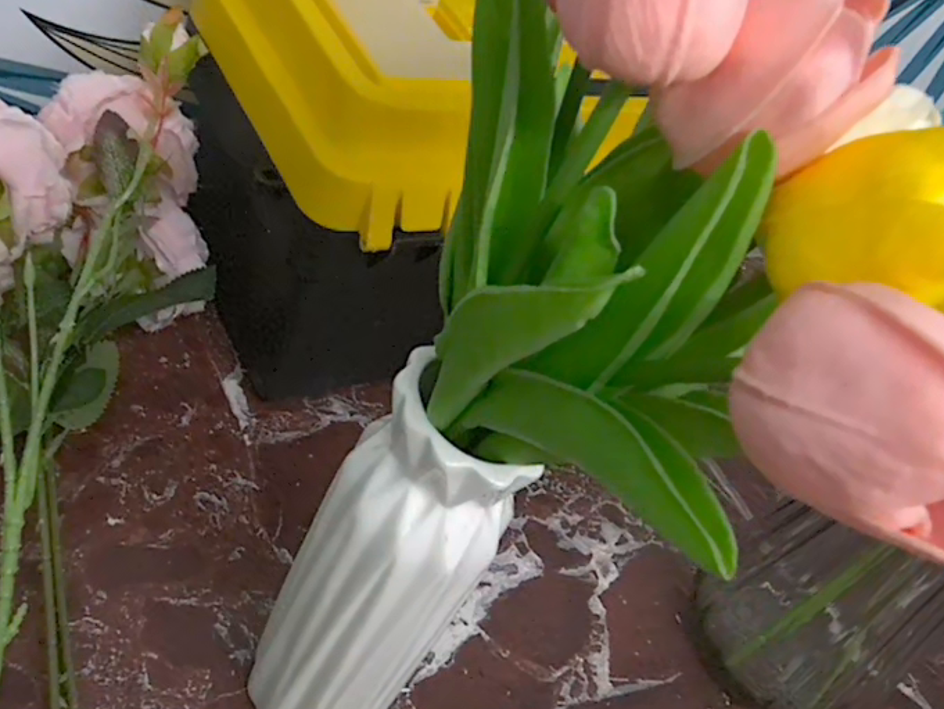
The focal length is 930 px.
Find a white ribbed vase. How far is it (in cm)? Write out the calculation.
Pixel: (413, 514)
Endpoints: (313, 521), (456, 607)
Size in pixels = sqrt((456 - 313)^2 + (607 - 521)^2) = 167 px
Actual size: about 5.5 cm
Distance = focal length * actual size / size in pixels = 930 * 5.5 / 167 = 30.6 cm
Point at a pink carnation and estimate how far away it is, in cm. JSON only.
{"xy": [90, 92], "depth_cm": 44.6}
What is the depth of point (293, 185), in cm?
41.3
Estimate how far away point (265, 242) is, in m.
0.459
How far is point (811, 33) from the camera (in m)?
0.162
